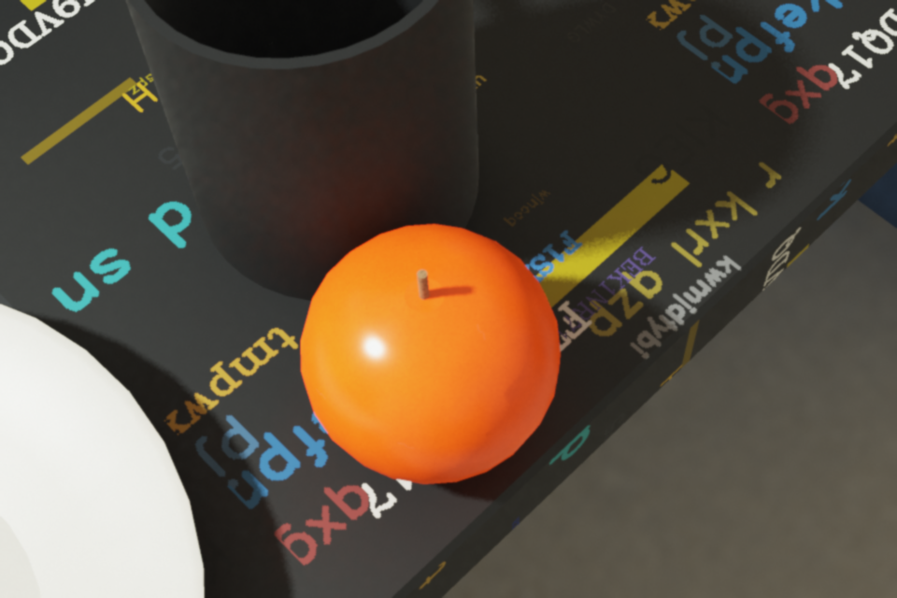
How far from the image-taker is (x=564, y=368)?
403 millimetres

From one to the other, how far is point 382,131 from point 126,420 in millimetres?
102

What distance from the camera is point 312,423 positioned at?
0.397 meters

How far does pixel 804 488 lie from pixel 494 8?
0.772 m

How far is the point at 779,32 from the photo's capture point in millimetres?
457

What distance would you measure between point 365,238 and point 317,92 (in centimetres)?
6.7

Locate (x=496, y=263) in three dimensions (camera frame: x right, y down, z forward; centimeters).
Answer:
(1.2, -0.9, 35.6)

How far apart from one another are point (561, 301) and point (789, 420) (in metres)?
0.809

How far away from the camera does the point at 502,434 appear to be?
0.352 meters

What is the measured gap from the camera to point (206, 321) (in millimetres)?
414

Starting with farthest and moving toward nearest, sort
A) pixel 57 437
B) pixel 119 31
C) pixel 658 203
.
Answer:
1. pixel 119 31
2. pixel 658 203
3. pixel 57 437

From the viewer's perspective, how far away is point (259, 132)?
34.5cm

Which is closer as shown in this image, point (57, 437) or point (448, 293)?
point (448, 293)

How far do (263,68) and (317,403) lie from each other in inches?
3.38

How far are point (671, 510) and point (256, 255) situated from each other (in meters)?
0.796

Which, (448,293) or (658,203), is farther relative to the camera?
(658,203)

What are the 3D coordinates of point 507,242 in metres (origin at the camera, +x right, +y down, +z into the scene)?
(0.017, -0.016, 0.423)

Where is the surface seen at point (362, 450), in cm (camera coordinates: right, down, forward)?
(-2.1, 3.7, 35.5)

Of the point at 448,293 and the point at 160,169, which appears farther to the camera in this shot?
the point at 160,169

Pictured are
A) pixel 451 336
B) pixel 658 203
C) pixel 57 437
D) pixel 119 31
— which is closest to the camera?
pixel 451 336

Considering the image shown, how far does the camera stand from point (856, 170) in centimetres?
43.3

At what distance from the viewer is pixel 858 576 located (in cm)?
111.2

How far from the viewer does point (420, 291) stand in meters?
0.342
